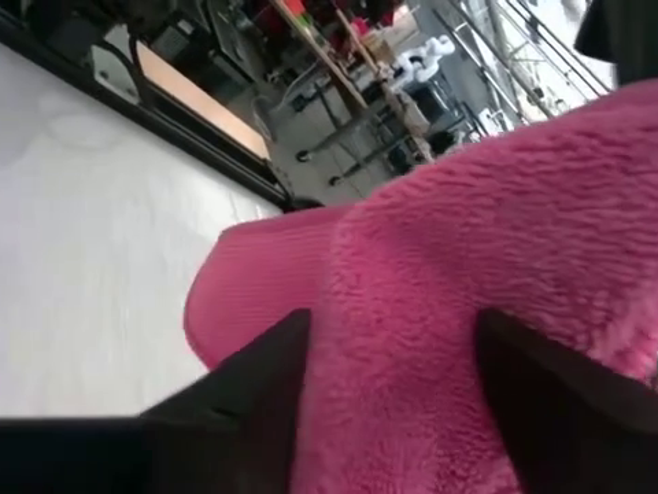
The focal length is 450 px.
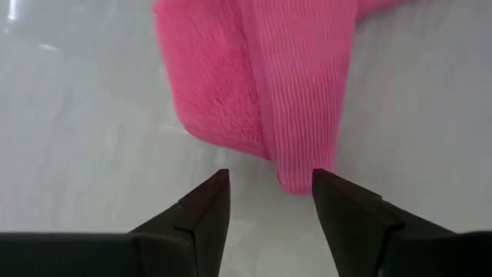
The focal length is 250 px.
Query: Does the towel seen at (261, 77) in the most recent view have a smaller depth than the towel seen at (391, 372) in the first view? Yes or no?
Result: No.
